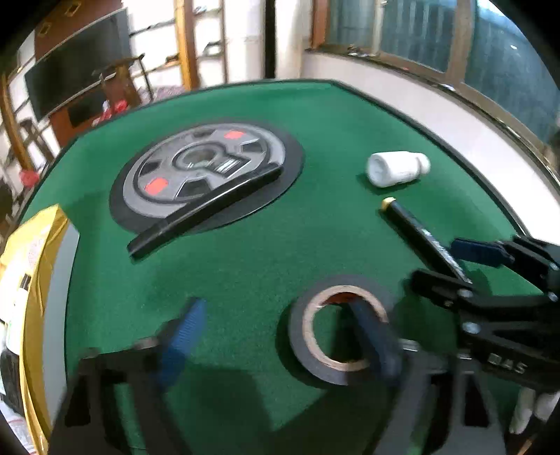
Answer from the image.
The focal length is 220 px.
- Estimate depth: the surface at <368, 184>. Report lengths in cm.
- About 20.8 cm.
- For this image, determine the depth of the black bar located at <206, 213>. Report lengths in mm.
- About 170 mm.
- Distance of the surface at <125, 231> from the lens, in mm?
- About 166 mm.
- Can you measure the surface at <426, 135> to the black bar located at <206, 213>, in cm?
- About 43.0 cm.
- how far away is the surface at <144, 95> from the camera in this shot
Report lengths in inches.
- About 42.2 in.
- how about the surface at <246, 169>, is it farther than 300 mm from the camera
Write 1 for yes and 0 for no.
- 0
